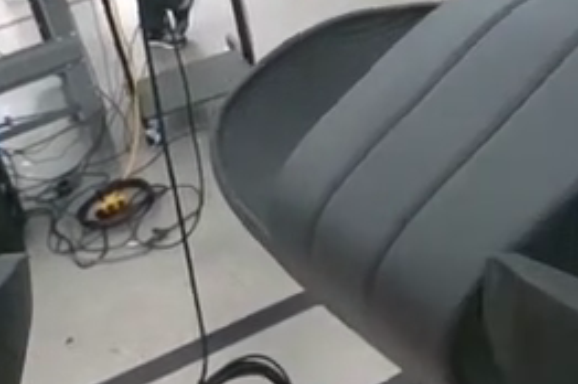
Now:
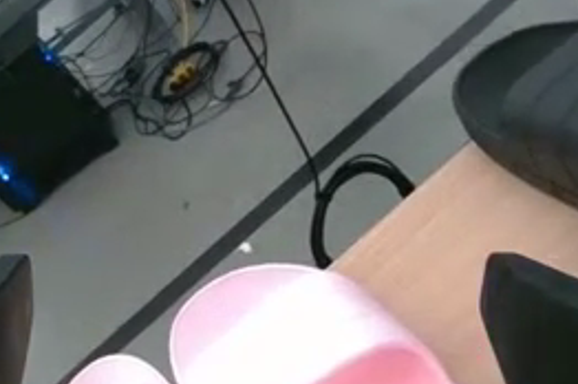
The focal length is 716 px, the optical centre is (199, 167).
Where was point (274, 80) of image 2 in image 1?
[192, 244]
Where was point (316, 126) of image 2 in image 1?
[219, 305]
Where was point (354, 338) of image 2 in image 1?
out of view
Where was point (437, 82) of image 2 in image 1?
hidden
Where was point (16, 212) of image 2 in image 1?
out of view
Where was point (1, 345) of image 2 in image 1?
on the gripper
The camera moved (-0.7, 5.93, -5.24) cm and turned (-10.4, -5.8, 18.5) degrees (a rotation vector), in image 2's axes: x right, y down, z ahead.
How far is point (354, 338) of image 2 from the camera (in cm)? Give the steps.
Same point in image 1: out of view, so can't triangulate
Depth ≈ 27.5 cm
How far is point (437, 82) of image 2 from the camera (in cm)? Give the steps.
Same point in image 1: hidden, so can't triangulate
Depth ≈ 187.5 cm
